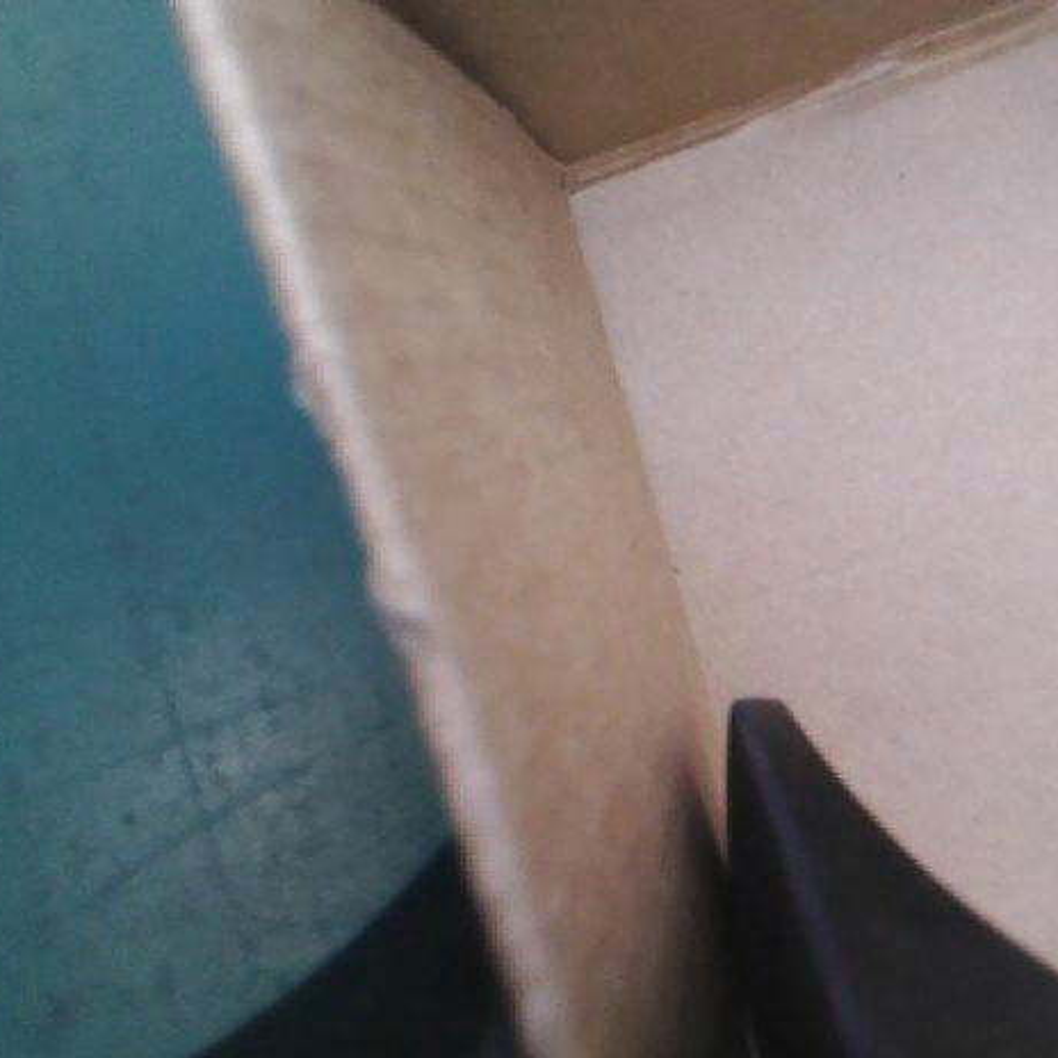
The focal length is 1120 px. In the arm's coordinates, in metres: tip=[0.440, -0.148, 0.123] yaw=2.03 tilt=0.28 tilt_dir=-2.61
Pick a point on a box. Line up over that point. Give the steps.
Box: at (883, 365)
Spot straight below the gripper: (666, 683)
Error right in the picture ≈ 0.031 m
Error up in the picture ≈ 0.045 m
Picture right, in the arm's axes = (cos(yaw), sin(yaw)) = (cos(2.03), sin(2.03)) = (-0.443, 0.896)
Picture up, in the arm's axes = (-sin(yaw), cos(yaw)) = (-0.896, -0.443)
Move = error right × picture right + error up × picture up = 0.031 × (-0.443, 0.896) + 0.045 × (-0.896, -0.443) = (-0.054, 0.008) m
Goal = tip + move = (0.440, -0.148) + (-0.054, 0.008) = (0.386, -0.140) m
Length of the move = √((-0.054)² + 0.008²) = 0.055 m
Lined up already (within 0.02 m)? 0.055 ≥ 0.02, so no
